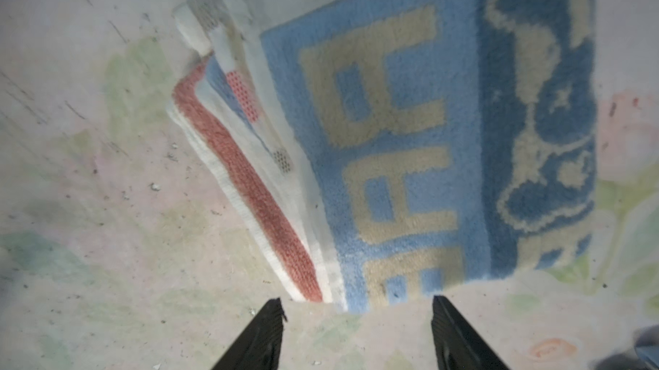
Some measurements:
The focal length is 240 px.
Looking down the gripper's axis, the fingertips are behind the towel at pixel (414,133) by 3.2 cm.
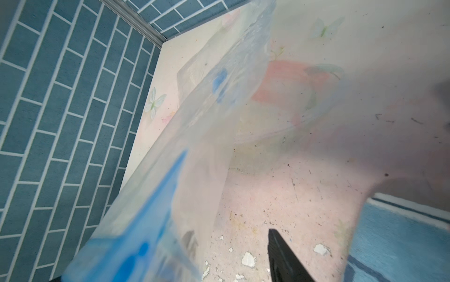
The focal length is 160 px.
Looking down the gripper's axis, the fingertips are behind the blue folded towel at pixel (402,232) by 3.0 cm.
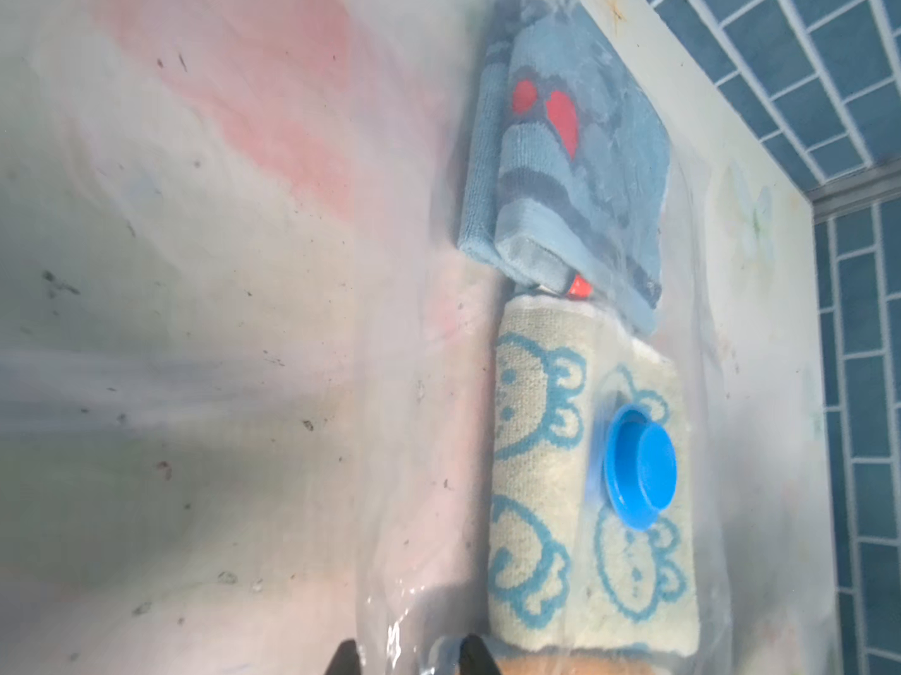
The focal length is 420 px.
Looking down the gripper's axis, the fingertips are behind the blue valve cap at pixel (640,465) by 8.6 cm.
